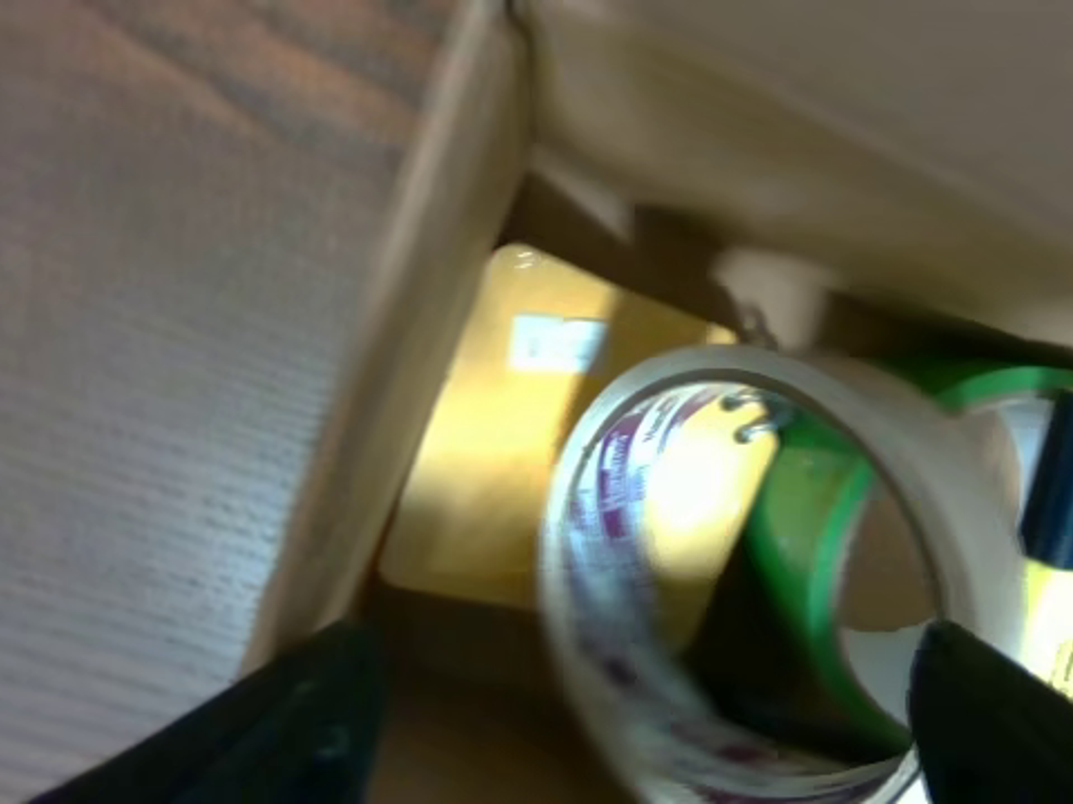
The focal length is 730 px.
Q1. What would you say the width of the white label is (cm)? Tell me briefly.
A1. The white label: about 1.3 cm.

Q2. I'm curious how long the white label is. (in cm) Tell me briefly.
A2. Around 2.1 cm long.

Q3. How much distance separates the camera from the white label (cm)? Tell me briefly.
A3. Maybe 17.6 cm.

